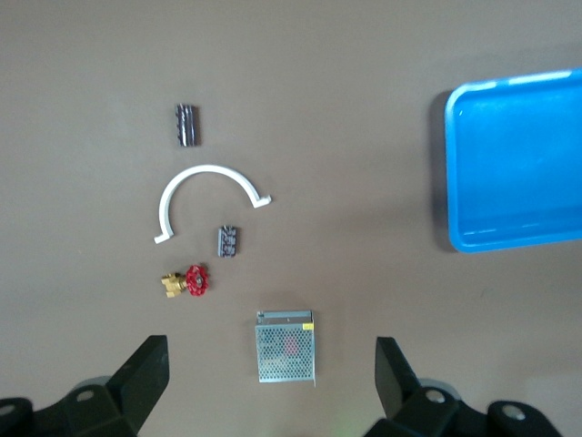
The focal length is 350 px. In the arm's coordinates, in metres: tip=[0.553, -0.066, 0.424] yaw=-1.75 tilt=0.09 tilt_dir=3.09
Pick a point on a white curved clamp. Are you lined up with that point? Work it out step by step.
White curved clamp: pixel (257, 200)
Spot straight below the gripper: (284, 214)
Gap right in the image ~ -0.042 m
Gap up in the image ~ 0.025 m
Image right, in the arm's axes = (cos(yaw), sin(yaw)) = (cos(-1.75), sin(-1.75)) = (-0.178, -0.984)
Image up, in the arm's axes = (-sin(yaw), cos(yaw)) = (0.984, -0.178)
Move = gap right * image right + gap up * image up = -0.042 * (-0.178, -0.984) + 0.025 * (0.984, -0.178) = (0.032, 0.037) m
Goal = tip + move = (0.553, -0.066) + (0.032, 0.037) = (0.585, -0.029) m
Distance to move = sqrt(0.032**2 + 0.037**2) = 0.049 m
Lined up (within 0.02 m)? 0.049 >= 0.02, so no
